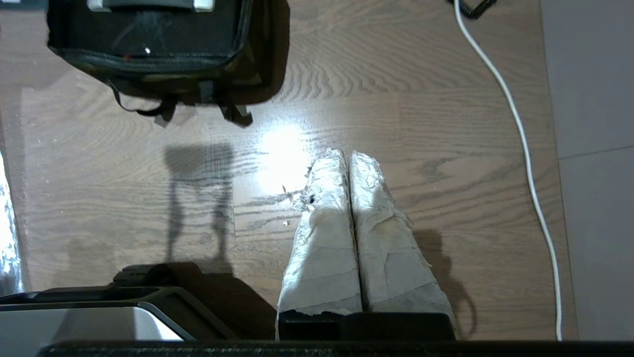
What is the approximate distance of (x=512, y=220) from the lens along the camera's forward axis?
56.5 centimetres

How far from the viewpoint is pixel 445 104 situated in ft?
1.927

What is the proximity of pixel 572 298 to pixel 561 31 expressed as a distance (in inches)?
18.01

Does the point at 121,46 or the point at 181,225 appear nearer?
the point at 121,46

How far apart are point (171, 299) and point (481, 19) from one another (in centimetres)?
68.4

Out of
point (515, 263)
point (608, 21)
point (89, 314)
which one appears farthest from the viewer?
point (515, 263)

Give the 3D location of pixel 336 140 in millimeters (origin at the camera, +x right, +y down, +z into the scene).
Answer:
(33, -74, 599)

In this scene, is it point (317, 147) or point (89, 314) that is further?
point (317, 147)

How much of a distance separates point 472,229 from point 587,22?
0.362 metres

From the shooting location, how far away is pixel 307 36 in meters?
0.614

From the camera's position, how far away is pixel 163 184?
0.614m

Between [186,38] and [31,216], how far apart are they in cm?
49.1

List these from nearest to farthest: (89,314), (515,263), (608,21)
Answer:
(89,314), (608,21), (515,263)

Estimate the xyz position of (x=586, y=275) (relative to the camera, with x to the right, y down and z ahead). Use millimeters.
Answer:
(440, 158, 525)

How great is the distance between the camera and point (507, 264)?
0.563 metres

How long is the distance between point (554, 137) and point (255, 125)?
1.780 ft

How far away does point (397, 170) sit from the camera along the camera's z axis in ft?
1.923

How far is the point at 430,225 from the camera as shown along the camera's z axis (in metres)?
0.576

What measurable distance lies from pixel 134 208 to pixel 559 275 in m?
0.785

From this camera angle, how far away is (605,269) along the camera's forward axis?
0.483 m

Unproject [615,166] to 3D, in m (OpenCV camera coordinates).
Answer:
(0.420, -0.019, 0.451)

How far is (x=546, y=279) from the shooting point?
558mm

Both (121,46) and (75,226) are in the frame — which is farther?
(75,226)
